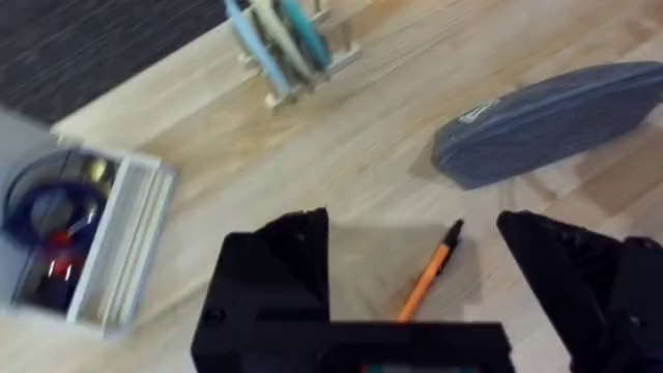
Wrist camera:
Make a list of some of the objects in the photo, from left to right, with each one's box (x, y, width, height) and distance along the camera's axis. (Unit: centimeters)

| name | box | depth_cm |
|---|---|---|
| white drawer box | [0, 111, 175, 225] | 39.7 |
| red object | [49, 231, 22, 15] | 39.6 |
| red object | [52, 253, 26, 23] | 39.1 |
| light blue plate | [225, 0, 66, 95] | 35.0 |
| orange pen | [397, 220, 66, 102] | 39.4 |
| dark blue pencil case | [432, 62, 231, 128] | 33.5 |

